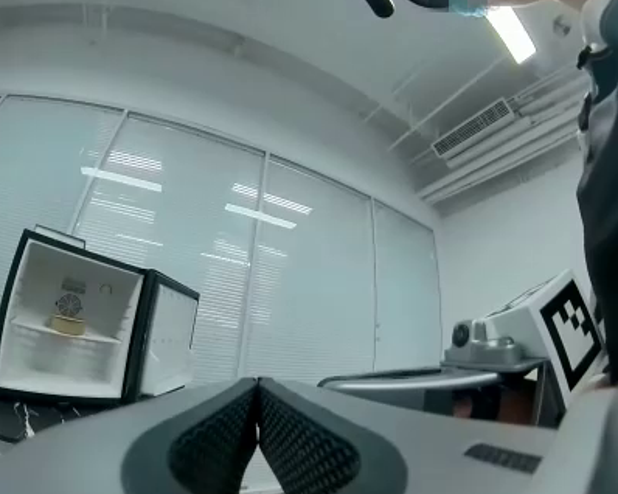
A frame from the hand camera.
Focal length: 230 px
Query: Give the depth of the point at <103, 384> relative to the camera.
Result: 52.3 cm
Query: Range to the small round container at <69, 323>?
Result: 43.2 cm
Query: Range to the point at <151, 146>?
Result: 126.7 cm
